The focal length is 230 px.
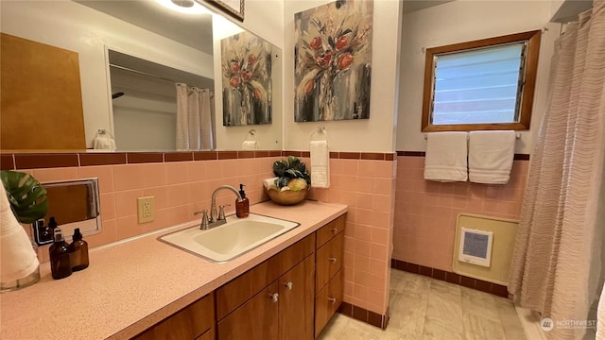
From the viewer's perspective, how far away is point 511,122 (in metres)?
1.80

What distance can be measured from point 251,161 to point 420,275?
6.29 feet

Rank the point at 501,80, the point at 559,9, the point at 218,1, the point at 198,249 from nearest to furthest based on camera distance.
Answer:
1. the point at 198,249
2. the point at 218,1
3. the point at 559,9
4. the point at 501,80

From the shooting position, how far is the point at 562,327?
1144 millimetres

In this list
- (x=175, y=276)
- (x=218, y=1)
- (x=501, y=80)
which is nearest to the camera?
(x=175, y=276)

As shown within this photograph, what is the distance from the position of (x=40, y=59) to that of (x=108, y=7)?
12.4 inches

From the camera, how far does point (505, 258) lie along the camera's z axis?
73.5 inches

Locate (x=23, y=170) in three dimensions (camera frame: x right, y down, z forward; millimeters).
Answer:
(-866, 1, 723)

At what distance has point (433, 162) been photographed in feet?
6.56

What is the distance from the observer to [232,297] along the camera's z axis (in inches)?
30.6

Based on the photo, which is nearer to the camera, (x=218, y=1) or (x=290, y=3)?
(x=218, y=1)

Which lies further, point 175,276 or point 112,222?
point 112,222

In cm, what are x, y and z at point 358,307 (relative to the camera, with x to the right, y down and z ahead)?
(39, 96, 163)

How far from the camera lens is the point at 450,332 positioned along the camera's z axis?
1523 millimetres

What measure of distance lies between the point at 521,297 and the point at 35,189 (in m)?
2.67

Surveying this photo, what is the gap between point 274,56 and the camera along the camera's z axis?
171 centimetres

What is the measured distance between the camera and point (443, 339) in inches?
57.8

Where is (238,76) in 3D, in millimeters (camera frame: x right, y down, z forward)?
(-425, -626, 1552)

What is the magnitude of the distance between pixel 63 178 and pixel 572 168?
2201 millimetres

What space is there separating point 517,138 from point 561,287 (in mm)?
1086

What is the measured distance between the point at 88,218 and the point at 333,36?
1.63 meters

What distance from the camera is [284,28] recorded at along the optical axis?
176 centimetres

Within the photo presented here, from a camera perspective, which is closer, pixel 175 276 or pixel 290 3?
pixel 175 276
